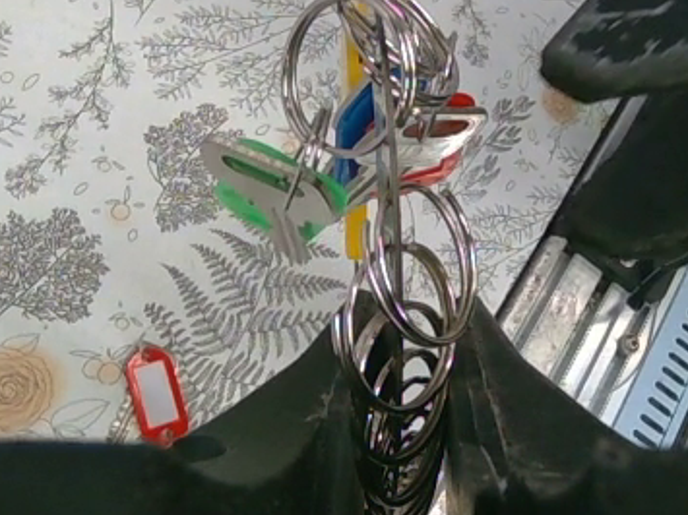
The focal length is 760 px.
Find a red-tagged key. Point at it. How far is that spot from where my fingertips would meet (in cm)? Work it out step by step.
Where the fingertips would meet: pixel (406, 309), depth: about 14.9 cm
Red-tagged key: pixel (156, 390), depth: about 36.3 cm
Forward = object depth - fingertip depth = 36.3 - 14.9 = 21.4 cm
Right of the fingertips: about -12.6 cm
Down from the fingertips: about 6.6 cm
Total distance = sqrt(forward^2 + right^2 + down^2) = sqrt(21.4^2 + (-12.6)^2 + 6.6^2) = 25.7 cm
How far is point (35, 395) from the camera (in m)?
0.348
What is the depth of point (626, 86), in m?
0.095
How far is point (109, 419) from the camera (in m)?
0.356
